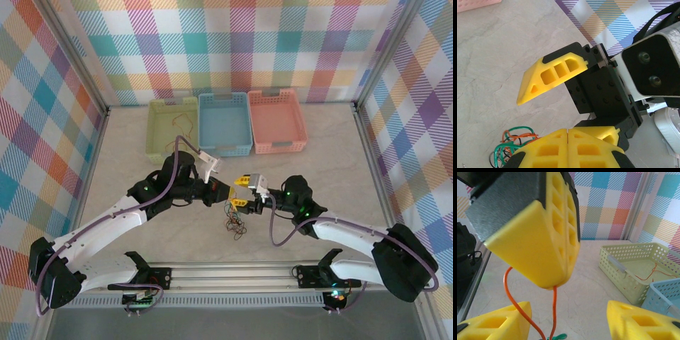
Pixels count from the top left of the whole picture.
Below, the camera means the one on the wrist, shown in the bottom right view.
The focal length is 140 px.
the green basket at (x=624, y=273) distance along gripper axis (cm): 25.3
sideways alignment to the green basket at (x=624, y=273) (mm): 158 to the right
